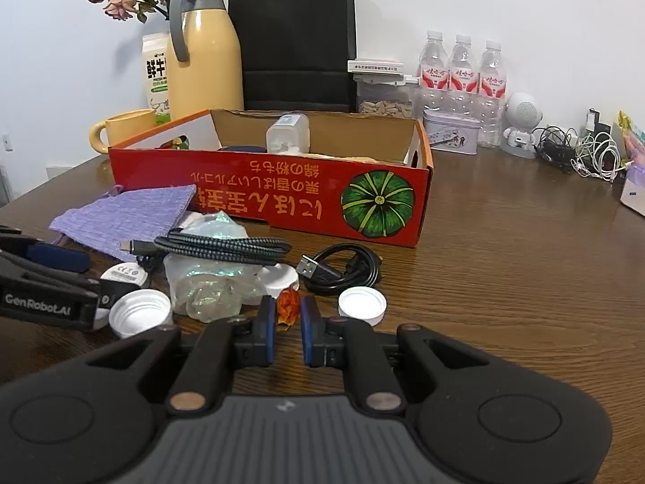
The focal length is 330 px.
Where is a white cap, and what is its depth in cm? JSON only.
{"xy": [362, 303], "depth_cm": 19.6}
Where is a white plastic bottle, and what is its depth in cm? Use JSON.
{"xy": [432, 62], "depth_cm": 56.5}
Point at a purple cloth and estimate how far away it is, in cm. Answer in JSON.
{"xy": [141, 215], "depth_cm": 28.5}
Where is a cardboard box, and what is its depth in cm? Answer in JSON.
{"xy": [357, 199], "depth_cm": 26.0}
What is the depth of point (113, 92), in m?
0.870
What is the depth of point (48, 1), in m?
0.776
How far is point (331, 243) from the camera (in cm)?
27.7
